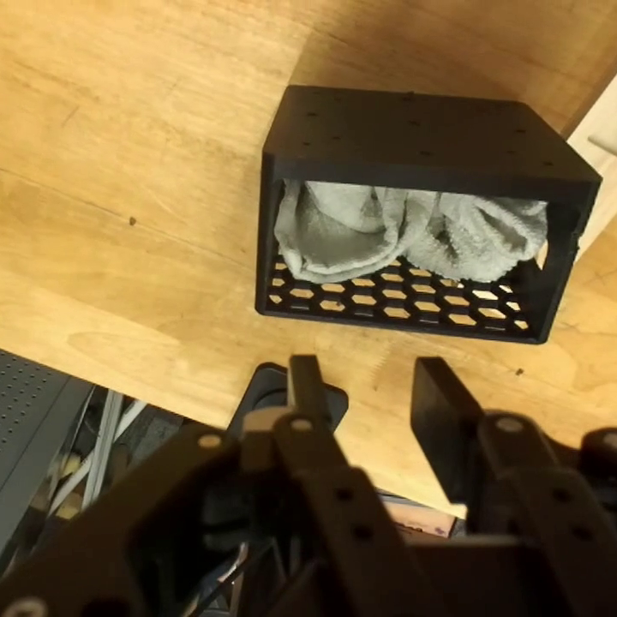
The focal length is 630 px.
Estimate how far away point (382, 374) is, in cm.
46.8
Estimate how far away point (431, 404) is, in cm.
15.4
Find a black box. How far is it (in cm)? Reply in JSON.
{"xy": [402, 140], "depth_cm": 27.7}
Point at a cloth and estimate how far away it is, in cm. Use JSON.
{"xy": [349, 225], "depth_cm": 30.4}
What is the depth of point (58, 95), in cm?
39.1
